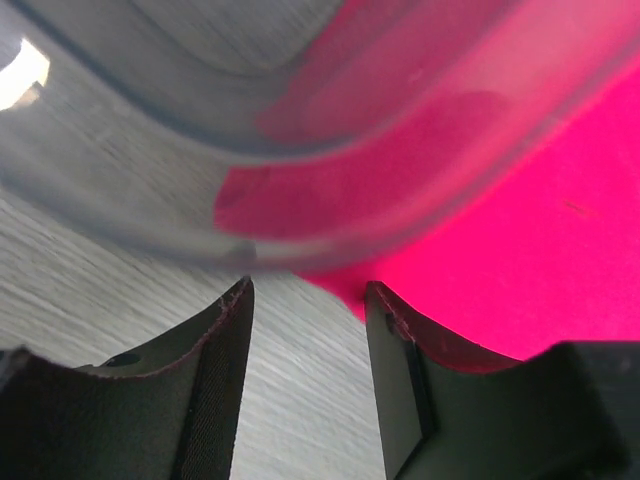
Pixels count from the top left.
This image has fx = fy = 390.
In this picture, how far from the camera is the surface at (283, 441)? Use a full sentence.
In this image, the depth of the surface at (283, 441) is roughly 19.2 cm.

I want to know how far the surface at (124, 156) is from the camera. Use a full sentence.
The surface at (124, 156) is at a depth of 12.7 cm.

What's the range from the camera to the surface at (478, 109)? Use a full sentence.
From the lens, the surface at (478, 109) is about 14.9 cm away.

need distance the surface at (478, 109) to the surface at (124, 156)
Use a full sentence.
The distance separating the surface at (478, 109) and the surface at (124, 156) is roughly 12.8 cm.

